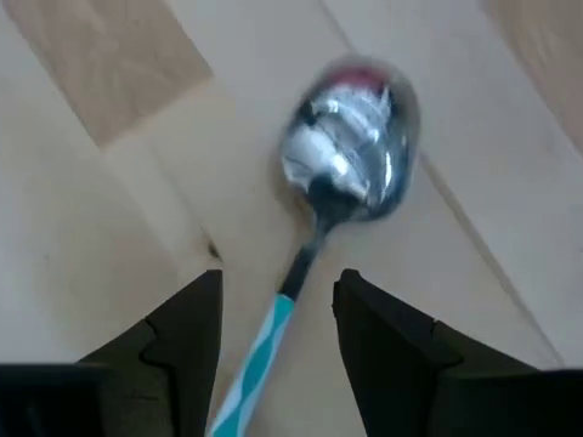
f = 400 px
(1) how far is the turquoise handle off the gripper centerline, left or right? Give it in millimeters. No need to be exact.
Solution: Left 11 millimetres.
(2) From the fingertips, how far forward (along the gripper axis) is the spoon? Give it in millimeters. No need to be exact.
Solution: 25 millimetres.
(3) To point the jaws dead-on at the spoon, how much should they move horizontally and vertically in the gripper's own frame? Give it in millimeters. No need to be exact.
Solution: Right 24 millimetres / up 40 millimetres.
